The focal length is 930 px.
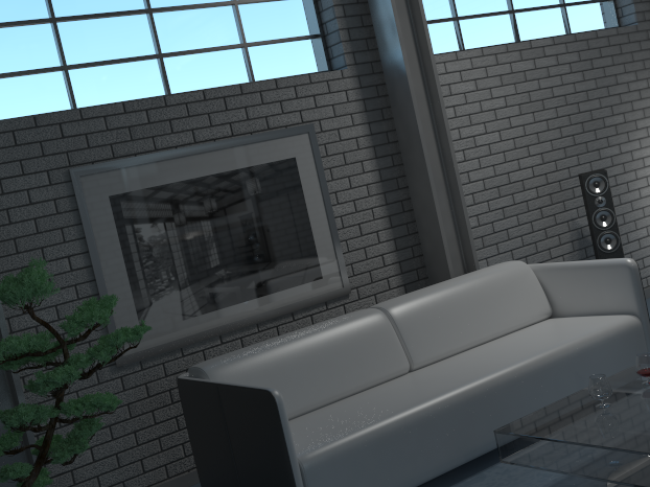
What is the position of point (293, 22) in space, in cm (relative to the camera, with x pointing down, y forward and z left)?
(-133, 557, 19)

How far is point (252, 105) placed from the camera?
515cm

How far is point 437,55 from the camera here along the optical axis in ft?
19.5

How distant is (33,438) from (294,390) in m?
1.17

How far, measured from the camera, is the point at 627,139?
273 inches

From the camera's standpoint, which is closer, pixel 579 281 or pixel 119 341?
pixel 119 341

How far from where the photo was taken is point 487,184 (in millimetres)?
6115

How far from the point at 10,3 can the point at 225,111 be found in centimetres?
122

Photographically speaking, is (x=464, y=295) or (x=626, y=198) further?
(x=626, y=198)

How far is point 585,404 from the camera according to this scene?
369cm

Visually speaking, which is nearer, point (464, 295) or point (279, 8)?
point (464, 295)

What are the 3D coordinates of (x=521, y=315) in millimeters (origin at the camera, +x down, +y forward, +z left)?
(388, 5055, -1064)

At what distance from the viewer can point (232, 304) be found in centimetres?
497

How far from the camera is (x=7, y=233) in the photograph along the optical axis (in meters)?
4.34

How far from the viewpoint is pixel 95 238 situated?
4563mm

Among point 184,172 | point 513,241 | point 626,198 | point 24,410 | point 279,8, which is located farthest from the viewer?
point 626,198

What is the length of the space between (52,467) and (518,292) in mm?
2596

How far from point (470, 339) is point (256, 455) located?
5.11ft

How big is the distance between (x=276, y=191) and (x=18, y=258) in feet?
4.87

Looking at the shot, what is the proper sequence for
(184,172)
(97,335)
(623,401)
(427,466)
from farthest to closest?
(184,172) → (97,335) → (427,466) → (623,401)

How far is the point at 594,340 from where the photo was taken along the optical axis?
178 inches

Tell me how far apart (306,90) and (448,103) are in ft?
3.57

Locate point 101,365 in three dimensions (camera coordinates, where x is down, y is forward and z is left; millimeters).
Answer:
(423, 3191, 775)
